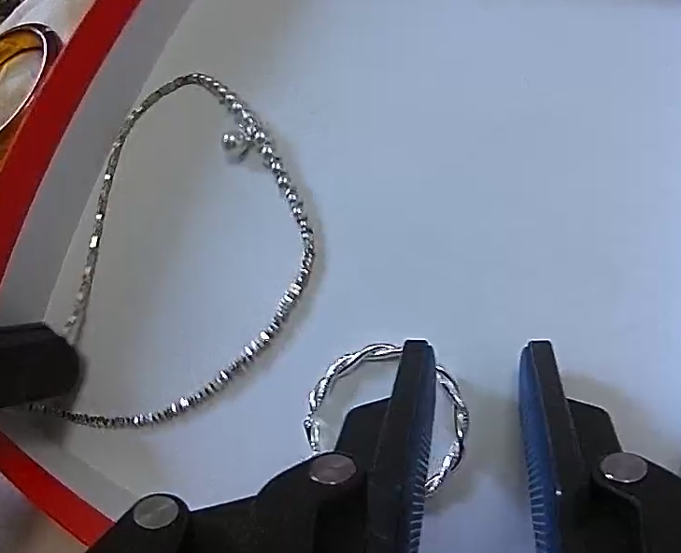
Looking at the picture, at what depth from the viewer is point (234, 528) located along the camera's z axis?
0.08 meters

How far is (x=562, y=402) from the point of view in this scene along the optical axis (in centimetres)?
9.4

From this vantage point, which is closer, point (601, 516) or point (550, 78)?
point (601, 516)

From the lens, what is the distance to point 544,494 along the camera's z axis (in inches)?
3.08

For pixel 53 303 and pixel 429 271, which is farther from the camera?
pixel 53 303

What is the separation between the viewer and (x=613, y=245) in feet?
0.41

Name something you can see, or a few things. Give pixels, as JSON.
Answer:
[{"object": "silver chain necklace", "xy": [307, 241]}, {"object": "twisted silver bracelet", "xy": [329, 377]}]

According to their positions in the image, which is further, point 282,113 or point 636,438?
point 282,113

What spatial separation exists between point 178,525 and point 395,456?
0.04 metres

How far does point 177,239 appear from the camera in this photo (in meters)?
0.16

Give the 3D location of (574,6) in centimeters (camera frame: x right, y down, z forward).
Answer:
(6.9, -8.3, 15.3)

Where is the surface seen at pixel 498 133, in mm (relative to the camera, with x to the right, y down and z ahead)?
(41, -38, 146)

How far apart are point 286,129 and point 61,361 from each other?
0.09 metres

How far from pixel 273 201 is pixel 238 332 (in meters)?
0.04

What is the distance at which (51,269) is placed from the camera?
0.554 feet

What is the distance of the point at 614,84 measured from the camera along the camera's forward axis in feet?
0.46

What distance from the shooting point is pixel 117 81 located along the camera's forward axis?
0.18m

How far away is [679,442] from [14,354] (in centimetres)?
16.1
